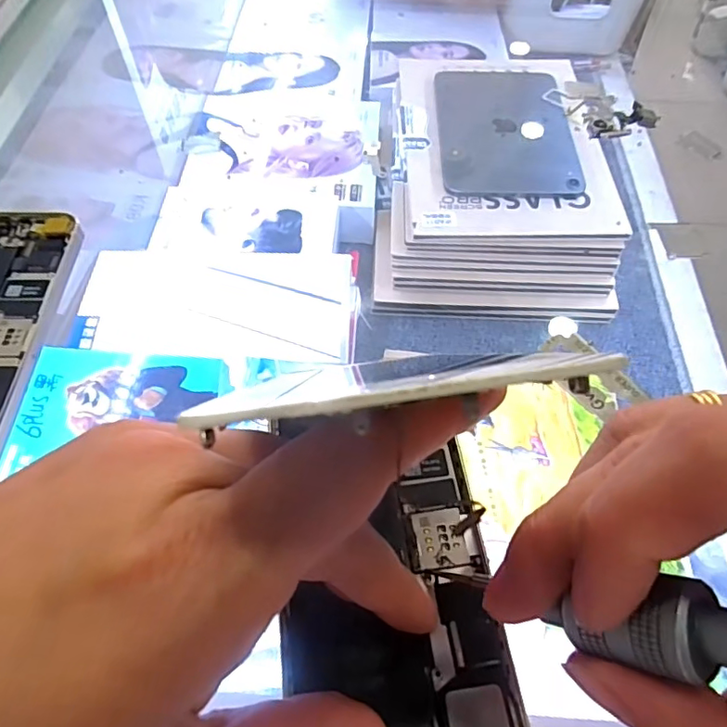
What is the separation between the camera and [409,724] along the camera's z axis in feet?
0.433

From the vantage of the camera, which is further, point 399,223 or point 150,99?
point 150,99

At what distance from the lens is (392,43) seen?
0.716 meters

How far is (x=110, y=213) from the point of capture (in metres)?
0.505

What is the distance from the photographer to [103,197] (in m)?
0.524

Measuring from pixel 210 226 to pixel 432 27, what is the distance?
0.463 metres

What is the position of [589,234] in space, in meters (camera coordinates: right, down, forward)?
(0.205, -0.117, 0.488)

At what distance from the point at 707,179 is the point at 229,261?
200.7 centimetres

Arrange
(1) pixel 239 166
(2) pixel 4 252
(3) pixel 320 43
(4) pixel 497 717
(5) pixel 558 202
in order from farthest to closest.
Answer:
(3) pixel 320 43 > (1) pixel 239 166 > (5) pixel 558 202 > (2) pixel 4 252 > (4) pixel 497 717

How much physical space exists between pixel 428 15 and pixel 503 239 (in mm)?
454

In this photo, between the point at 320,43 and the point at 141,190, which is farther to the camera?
the point at 320,43

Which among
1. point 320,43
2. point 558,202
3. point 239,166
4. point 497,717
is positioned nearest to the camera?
point 497,717

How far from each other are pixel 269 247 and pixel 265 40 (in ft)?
1.271

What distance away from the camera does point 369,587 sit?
0.392 ft

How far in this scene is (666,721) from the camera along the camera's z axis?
0.307 ft

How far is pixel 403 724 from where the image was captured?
132mm

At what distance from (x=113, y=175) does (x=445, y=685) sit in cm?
57.1

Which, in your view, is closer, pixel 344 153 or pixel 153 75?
pixel 344 153

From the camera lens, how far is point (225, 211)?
0.523 m

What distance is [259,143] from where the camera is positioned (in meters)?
0.595

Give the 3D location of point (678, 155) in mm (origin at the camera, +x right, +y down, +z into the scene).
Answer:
(1161, -768, 1985)

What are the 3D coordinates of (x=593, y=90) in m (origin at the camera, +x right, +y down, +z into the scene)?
(0.313, -0.372, 0.734)

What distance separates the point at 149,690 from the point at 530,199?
513mm
